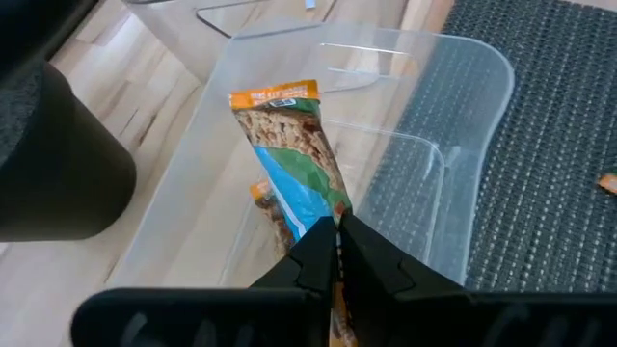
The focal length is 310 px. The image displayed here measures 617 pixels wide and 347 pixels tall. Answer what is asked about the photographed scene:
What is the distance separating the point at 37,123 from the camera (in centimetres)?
15.2

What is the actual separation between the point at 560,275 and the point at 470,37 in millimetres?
180

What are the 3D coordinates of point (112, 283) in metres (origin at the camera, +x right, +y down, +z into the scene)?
(-0.136, 0.074, 0.212)

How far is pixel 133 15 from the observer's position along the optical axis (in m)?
0.307

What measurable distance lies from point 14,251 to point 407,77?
0.323 meters

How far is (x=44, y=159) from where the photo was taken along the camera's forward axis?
0.507 feet

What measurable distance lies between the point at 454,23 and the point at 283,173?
0.735ft

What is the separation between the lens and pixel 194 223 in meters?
0.220

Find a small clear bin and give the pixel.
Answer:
(463, 115)

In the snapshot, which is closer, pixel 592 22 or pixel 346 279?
pixel 346 279

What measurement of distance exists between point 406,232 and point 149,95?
23.6 centimetres

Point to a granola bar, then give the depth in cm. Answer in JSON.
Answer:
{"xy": [288, 145], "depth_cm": 11.2}

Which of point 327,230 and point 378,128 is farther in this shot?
point 378,128

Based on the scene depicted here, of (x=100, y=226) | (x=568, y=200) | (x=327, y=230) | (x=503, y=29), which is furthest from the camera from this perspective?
(x=503, y=29)

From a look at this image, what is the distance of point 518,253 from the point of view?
18.3cm

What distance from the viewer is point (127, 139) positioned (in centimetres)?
25.4

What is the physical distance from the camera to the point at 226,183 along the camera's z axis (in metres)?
0.227

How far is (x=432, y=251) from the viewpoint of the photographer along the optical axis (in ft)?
0.623

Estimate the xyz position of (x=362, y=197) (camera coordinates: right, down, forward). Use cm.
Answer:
(3.4, 1.4, 20.8)
